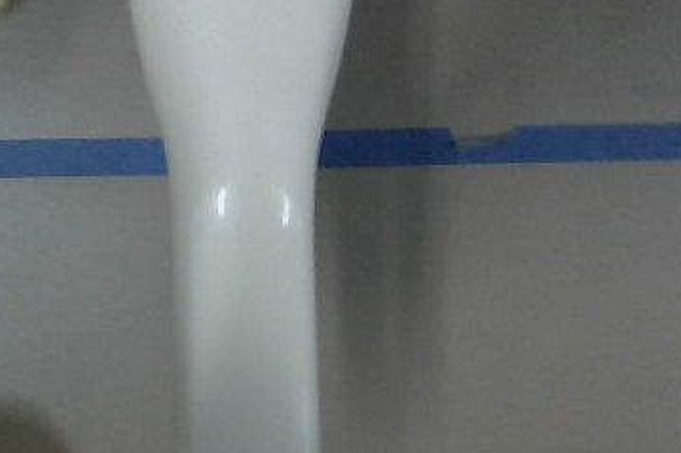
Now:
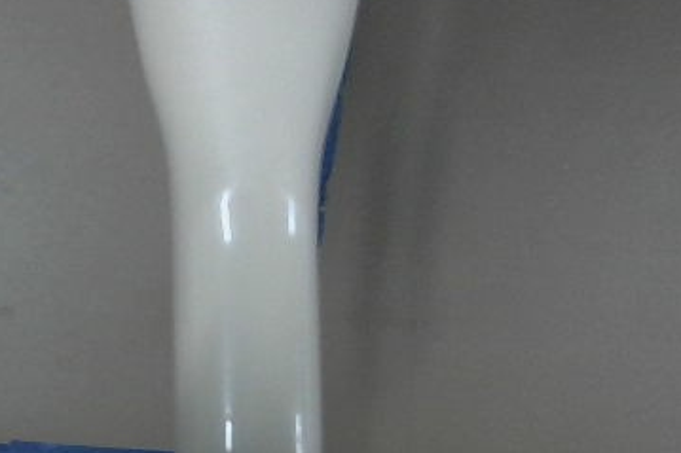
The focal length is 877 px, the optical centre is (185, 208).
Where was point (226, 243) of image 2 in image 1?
moved
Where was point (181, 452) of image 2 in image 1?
moved
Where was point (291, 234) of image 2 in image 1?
moved
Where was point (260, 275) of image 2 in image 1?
moved
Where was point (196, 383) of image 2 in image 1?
moved
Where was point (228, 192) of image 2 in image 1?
moved
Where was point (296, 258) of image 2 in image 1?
moved
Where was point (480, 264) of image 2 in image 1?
out of view
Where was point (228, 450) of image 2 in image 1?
moved
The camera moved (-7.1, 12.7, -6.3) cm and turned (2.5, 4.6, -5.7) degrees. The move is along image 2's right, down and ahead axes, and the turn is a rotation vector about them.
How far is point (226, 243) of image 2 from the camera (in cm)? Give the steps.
Same point in image 1: it moved, so can't triangulate
Depth ≈ 13.5 cm
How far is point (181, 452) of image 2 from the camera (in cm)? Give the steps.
Same point in image 1: it moved, so can't triangulate
Depth ≈ 14.0 cm
